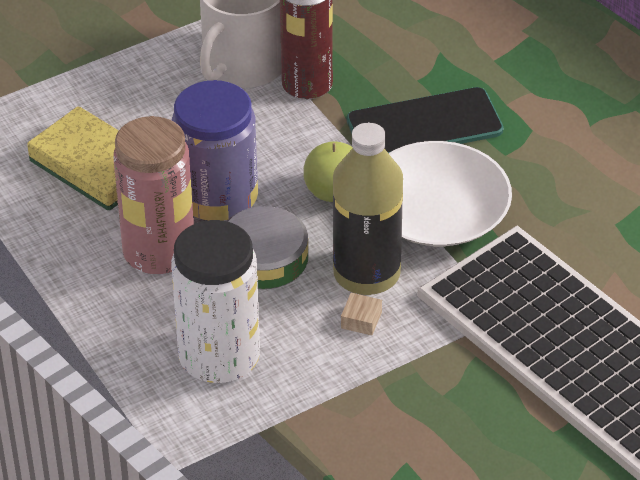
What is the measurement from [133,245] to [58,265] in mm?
85

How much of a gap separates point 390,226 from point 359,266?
55mm

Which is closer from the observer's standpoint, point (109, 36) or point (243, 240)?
point (243, 240)

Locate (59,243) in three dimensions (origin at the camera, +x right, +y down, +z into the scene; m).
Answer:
(-0.253, 0.003, 2.183)

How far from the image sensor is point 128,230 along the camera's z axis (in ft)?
6.947

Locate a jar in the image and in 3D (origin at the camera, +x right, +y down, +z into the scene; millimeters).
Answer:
[216, 301], at (-91, 54, 1971)

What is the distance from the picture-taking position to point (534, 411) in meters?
2.032

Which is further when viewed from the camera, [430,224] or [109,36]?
[109,36]

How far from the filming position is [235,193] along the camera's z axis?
217.6 centimetres

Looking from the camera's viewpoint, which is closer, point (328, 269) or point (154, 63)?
point (328, 269)

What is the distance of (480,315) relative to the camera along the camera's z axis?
6.859 feet

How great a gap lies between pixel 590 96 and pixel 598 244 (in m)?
0.214

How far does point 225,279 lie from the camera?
1.958m

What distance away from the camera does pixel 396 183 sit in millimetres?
2053

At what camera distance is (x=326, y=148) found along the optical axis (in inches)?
86.40

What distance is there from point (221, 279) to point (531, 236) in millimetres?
373

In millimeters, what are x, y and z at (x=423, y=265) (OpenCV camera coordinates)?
(100, 25, 2160)

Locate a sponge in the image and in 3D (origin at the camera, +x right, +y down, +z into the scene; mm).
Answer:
(79, 155), at (-239, -84, 2233)

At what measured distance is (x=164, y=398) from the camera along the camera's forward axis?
2045 mm
